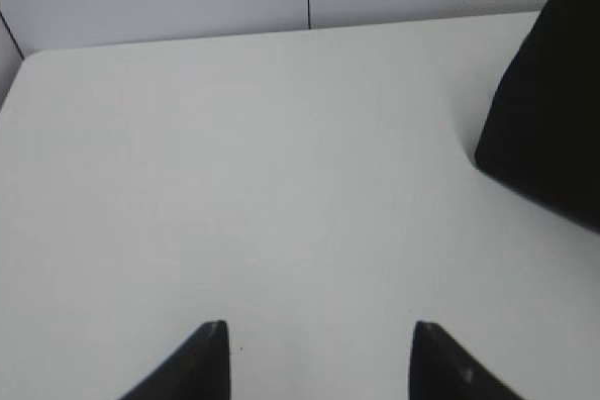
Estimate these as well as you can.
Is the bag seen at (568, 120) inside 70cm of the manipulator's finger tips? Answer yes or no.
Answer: yes
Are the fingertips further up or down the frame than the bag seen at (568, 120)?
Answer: down
